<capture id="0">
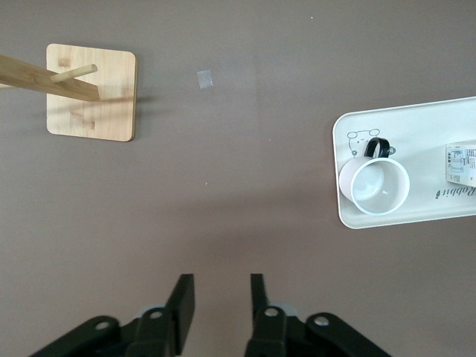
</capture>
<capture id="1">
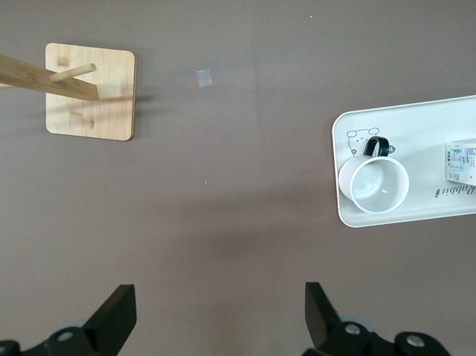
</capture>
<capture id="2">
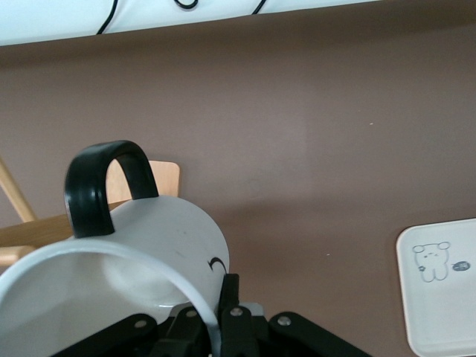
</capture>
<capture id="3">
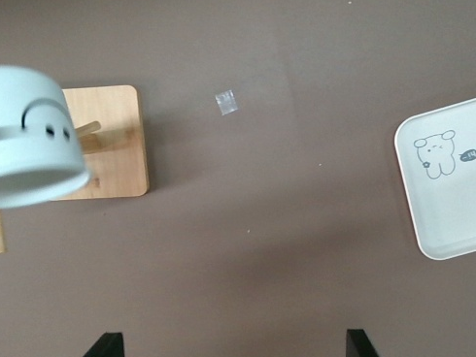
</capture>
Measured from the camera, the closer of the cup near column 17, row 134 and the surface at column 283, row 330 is the cup near column 17, row 134.
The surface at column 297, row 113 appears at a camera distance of 53.7 centimetres.
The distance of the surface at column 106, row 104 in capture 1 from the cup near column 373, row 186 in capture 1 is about 51.8 centimetres.
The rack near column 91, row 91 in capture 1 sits 49.2 centimetres from the camera.
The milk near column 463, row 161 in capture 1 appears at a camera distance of 49.4 centimetres.
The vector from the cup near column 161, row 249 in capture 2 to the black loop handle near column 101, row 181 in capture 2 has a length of 3.4 centimetres.
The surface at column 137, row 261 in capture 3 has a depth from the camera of 58.1 centimetres.
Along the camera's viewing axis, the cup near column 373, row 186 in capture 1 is 54.5 centimetres out.
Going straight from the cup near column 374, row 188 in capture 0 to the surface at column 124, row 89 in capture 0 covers 49.5 centimetres.
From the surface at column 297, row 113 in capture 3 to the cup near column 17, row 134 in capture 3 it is 36.0 centimetres.
